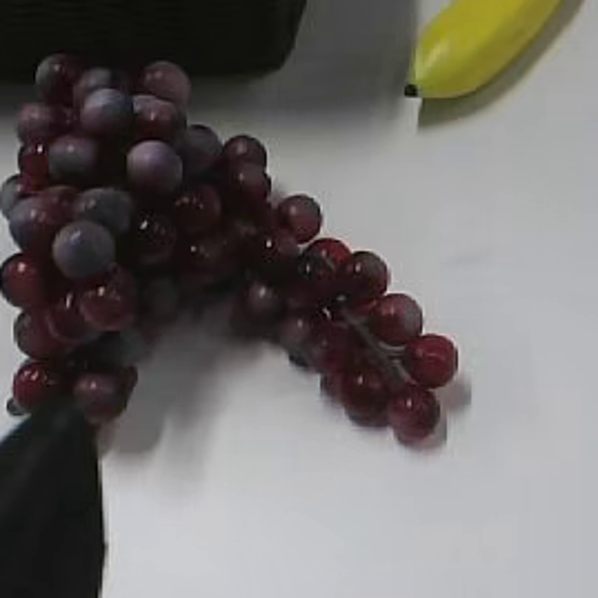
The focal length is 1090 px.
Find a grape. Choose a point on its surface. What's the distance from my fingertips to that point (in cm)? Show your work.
Where the fingertips would meet: at (363, 486), depth ≈ 12.1 cm
Grape: at (85, 247), depth ≈ 33.2 cm
Ahead = object depth - fingertip depth = 33.2 - 12.1 = 21.1 cm
Right of the fingertips ≈ -8.7 cm
Down from the fingertips ≈ -2.8 cm
Distance = sqrt(ahead^2 + right^2 + down^2) = sqrt(21.1^2 + (-8.7)^2 + (-2.8)^2) = 23.0 cm
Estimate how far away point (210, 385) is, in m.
0.393
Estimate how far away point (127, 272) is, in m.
0.355
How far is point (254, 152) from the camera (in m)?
0.417
